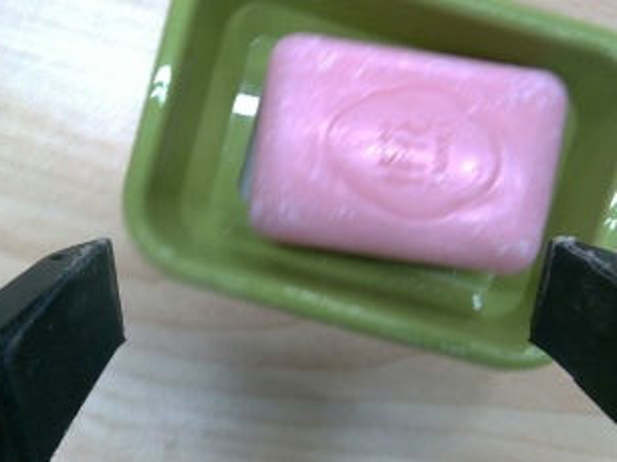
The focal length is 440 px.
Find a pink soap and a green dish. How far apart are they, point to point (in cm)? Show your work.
Pink soap: at (404, 152), depth ≈ 10.5 cm
Green dish: at (178, 202), depth ≈ 13.0 cm
Difference in the image plane ≈ 6.2 cm
Depth difference = 13.0 − 10.5 = 2.5 cm
Straight-line distance = √(difference in the image plane² + depth difference²) = √(6.2² + 2.5²) = 6.7 cm
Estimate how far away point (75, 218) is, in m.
0.146
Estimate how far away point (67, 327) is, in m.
0.072
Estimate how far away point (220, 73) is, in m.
0.133
